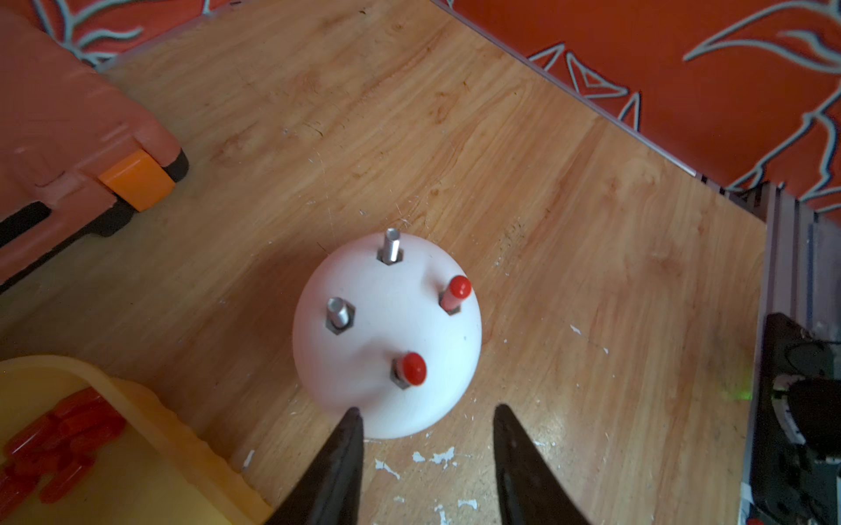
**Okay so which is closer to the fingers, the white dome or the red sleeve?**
red sleeve

